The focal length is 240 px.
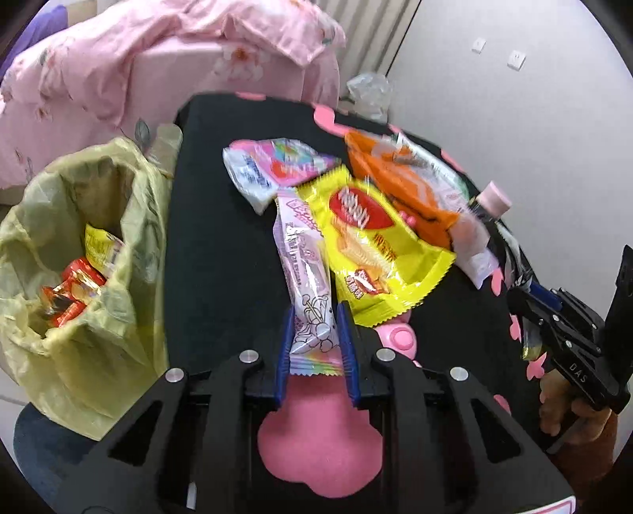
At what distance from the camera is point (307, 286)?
0.385 feet

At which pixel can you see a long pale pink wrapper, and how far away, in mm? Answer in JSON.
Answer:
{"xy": [306, 276], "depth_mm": 120}

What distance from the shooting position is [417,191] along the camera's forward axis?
0.188 meters

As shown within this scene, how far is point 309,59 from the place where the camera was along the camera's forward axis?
28.6 cm

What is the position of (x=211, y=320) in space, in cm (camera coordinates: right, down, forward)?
(-5.6, 3.7, 12.0)

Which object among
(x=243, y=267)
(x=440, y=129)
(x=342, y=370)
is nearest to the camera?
(x=342, y=370)

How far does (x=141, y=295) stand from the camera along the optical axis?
0.457 feet

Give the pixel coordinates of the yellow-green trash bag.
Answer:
(83, 253)

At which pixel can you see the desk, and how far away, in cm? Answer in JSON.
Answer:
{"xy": [221, 237], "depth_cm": 15.2}

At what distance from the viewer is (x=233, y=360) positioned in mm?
74

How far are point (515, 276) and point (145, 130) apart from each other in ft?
2.103

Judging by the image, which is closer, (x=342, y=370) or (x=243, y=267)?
(x=342, y=370)

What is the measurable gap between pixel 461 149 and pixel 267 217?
112.8 cm

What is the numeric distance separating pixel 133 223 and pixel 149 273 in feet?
0.138

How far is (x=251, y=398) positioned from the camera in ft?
0.206

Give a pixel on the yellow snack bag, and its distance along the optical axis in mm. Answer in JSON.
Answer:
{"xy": [376, 245], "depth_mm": 150}

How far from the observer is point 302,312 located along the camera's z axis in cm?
11.1

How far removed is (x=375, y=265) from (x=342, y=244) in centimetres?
2.6

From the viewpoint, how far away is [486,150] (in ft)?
2.463

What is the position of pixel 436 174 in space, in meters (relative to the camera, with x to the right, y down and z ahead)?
(0.149, -0.094, 0.256)

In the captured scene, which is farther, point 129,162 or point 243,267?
point 129,162
